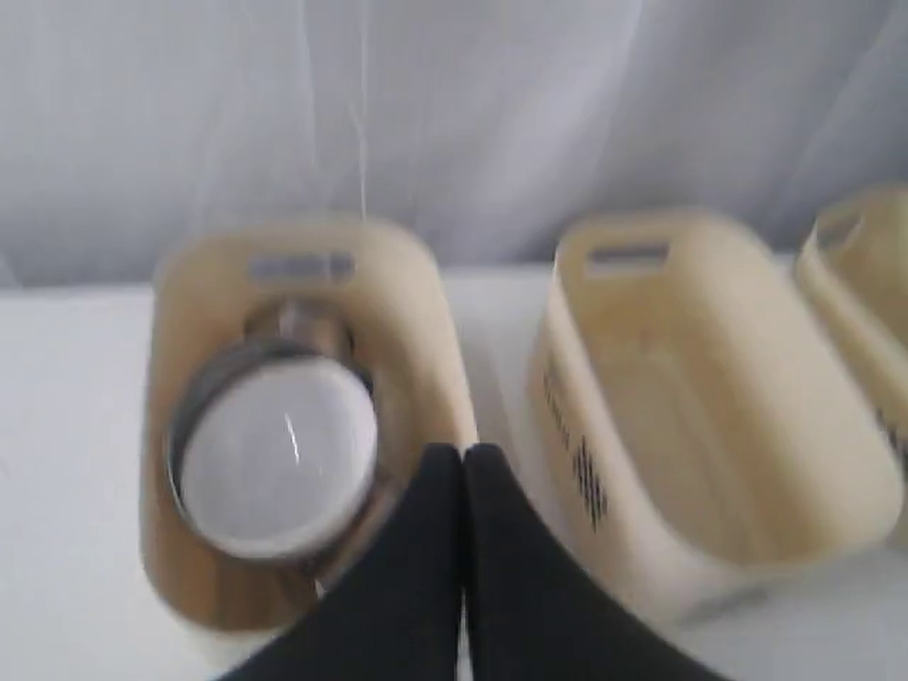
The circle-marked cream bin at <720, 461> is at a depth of 581 mm.
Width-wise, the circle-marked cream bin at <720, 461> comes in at 214 mm.
